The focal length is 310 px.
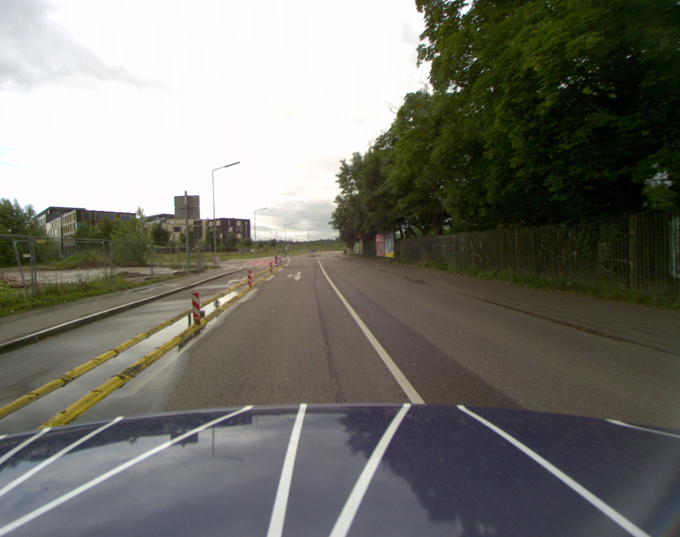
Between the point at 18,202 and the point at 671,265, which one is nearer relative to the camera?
the point at 671,265

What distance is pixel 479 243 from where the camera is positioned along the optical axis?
47.6 feet

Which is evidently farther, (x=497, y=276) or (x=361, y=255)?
(x=361, y=255)

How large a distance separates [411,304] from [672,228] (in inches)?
218

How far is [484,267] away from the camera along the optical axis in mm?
14168

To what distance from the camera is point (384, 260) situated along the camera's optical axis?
1169 inches

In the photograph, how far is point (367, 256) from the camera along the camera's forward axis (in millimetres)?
36902

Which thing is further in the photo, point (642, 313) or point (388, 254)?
point (388, 254)

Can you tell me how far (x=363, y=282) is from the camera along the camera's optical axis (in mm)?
14163

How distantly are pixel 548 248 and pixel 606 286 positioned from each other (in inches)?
84.3

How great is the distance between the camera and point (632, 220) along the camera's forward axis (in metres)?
8.06

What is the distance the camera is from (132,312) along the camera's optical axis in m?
8.42

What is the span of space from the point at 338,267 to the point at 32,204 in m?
42.5

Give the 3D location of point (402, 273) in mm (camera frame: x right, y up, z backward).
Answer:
(3313, -228, -17503)

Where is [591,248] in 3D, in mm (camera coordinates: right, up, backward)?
(6531, 561, -8956)

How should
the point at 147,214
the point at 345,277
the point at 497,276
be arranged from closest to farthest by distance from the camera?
the point at 497,276
the point at 345,277
the point at 147,214

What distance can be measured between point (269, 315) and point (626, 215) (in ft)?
33.4

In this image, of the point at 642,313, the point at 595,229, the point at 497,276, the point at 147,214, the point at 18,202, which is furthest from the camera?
the point at 18,202

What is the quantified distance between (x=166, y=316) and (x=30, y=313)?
361 centimetres

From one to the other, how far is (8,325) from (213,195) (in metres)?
19.6

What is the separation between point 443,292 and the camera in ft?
37.6

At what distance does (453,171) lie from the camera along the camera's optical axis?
32.8 feet

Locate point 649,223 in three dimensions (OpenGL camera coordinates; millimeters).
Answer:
(6745, 1020, -7615)
